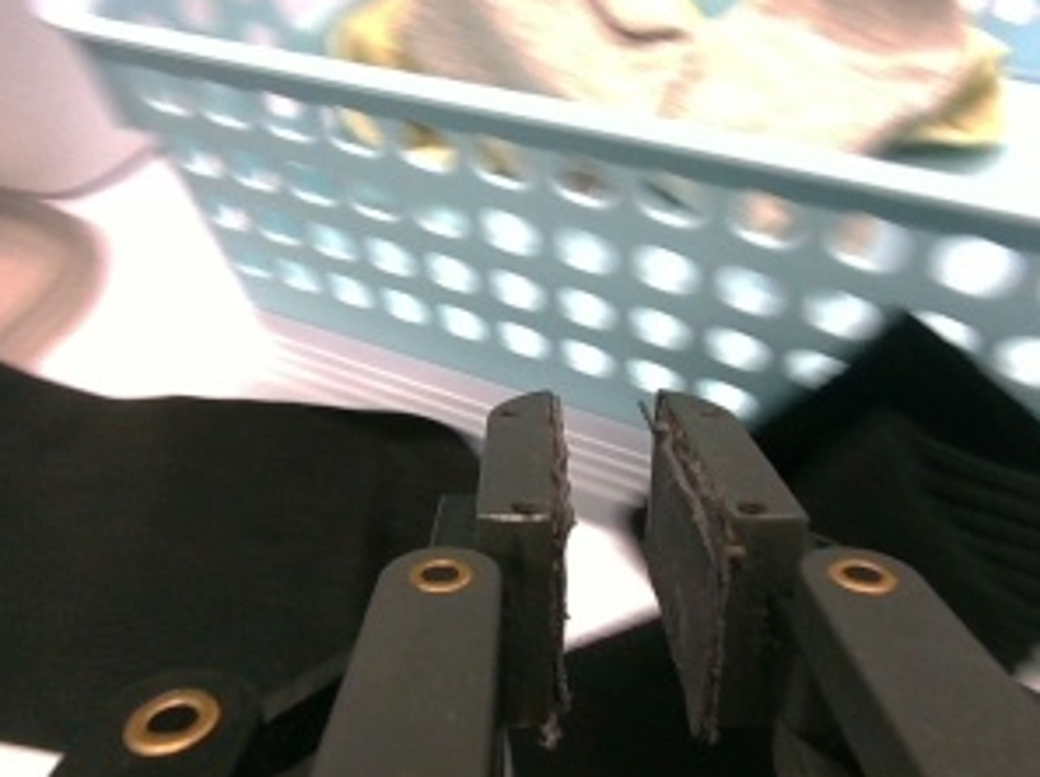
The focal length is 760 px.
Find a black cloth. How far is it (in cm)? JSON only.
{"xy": [68, 540], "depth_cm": 15.9}
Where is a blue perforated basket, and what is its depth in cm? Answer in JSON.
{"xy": [586, 257], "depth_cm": 13.9}
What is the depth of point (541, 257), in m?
0.14
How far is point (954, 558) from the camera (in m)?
0.10
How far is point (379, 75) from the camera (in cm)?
12.3
